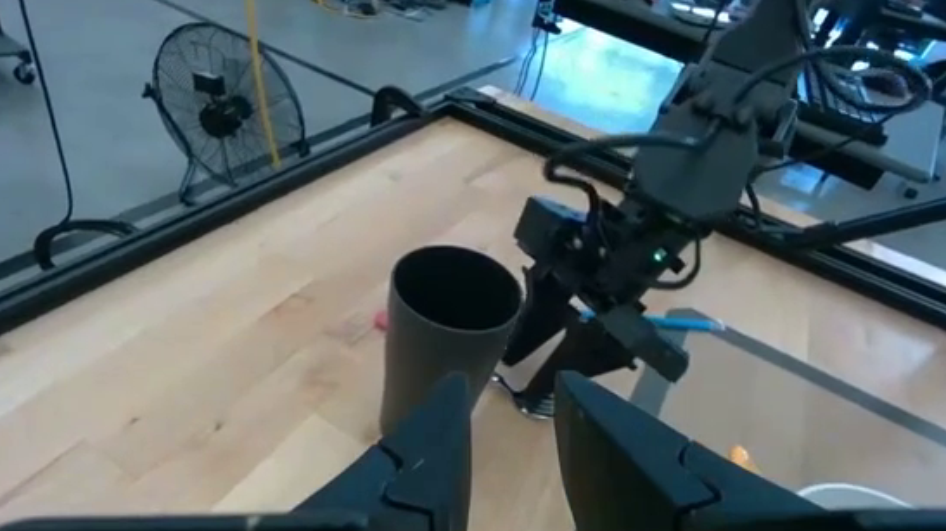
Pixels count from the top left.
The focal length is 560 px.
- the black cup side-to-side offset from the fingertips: 1.2 centimetres left.
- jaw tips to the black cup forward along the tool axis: 23.3 centimetres.
